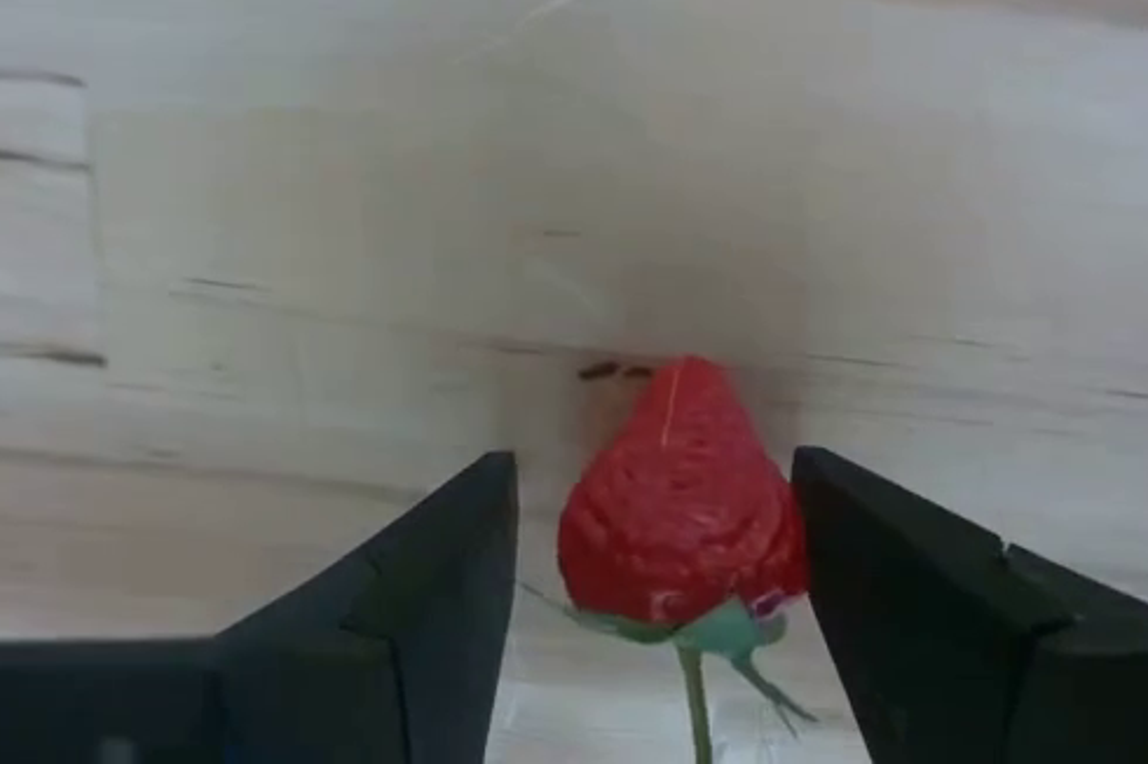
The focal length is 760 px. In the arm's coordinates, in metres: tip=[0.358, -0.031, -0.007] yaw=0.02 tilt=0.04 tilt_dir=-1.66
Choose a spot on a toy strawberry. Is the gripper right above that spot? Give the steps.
Toy strawberry: pixel (682, 530)
Going straight down, the gripper lands at: (658, 476)
Offset right in the image ≈ 0.001 m
Offset up in the image ≈ 0.006 m, after correcting for the viewing angle (in raw pixels, the point is below the landing spot)
Image right, in the arm's axes = (cos(yaw), sin(yaw)) = (cos(0.02), sin(0.02)) = (1.000, 0.020)
Image up, in the arm's axes = (-sin(yaw), cos(yaw)) = (-0.020, 1.000)
Move = offset right · image right + offset up · image up = 0.001 · (1.000, 0.020) + 0.006 · (-0.020, 1.000) = (0.001, 0.006) m
Target = tip + move = (0.358, -0.031) + (0.001, 0.006) = (0.359, -0.025) m
Length of the move = √(0.001² + 0.006²) = 0.006 m
Lined up (within 0.02 m)? 0.006 < 0.02, so yes
